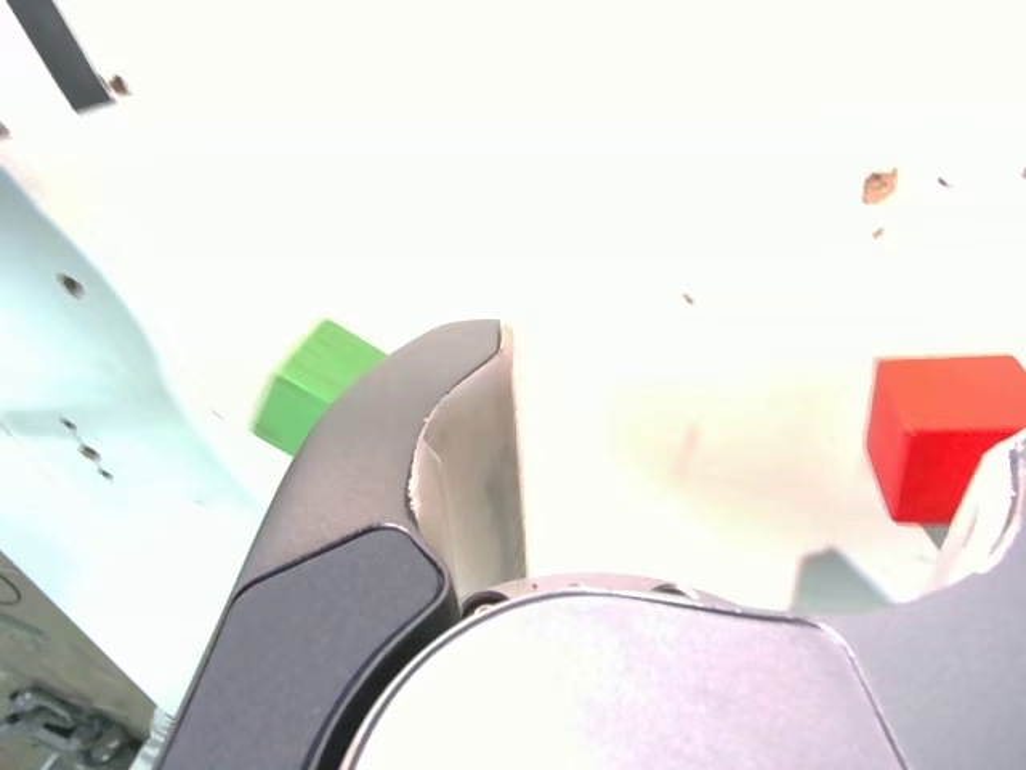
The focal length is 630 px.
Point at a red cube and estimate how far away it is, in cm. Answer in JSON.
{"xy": [941, 409], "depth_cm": 18.9}
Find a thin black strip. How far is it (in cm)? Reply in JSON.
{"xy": [48, 36], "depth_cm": 21.1}
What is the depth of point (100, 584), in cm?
44.3
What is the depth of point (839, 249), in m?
0.195
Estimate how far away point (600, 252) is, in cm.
21.4
